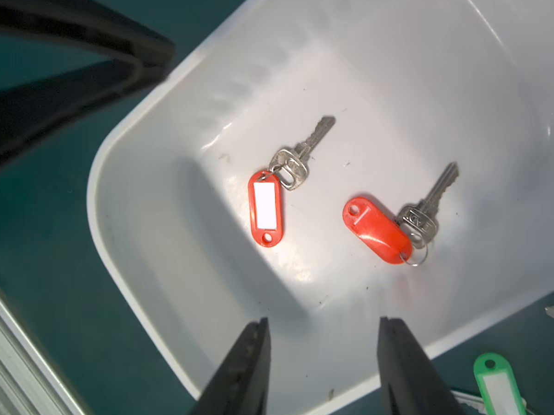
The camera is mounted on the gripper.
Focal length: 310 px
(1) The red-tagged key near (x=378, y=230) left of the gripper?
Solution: no
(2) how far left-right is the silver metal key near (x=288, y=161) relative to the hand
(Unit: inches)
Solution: left 1.0 in
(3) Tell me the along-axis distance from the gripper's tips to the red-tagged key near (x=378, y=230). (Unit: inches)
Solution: 3.7 in
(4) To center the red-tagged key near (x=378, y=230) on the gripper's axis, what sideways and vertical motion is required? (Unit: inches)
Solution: right 1.3 in; down 1.1 in
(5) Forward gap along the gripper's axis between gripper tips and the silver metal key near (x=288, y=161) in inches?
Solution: 4.7 in
